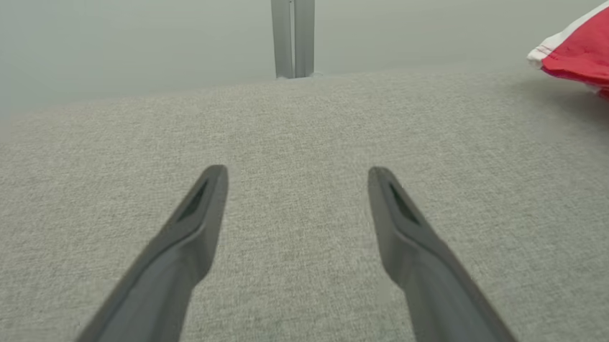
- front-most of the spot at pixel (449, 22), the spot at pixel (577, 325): The spot at pixel (577, 325).
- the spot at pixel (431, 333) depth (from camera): 0.07 meters.
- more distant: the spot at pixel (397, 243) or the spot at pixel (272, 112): The spot at pixel (272, 112).
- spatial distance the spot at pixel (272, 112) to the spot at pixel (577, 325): 0.23 meters.
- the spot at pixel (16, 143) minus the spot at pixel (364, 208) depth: 0.07 meters.
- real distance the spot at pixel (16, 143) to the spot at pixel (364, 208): 0.28 meters.
